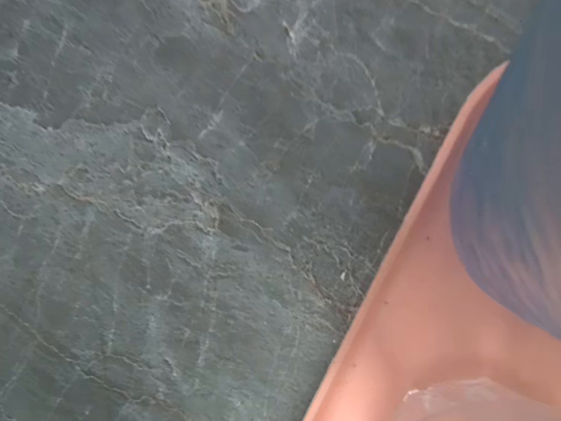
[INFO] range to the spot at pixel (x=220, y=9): 19 centimeters
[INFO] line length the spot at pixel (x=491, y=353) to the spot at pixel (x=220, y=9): 14 centimeters
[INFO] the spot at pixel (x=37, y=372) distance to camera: 19 centimeters
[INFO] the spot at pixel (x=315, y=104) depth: 18 centimeters
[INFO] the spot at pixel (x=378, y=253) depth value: 17 centimeters
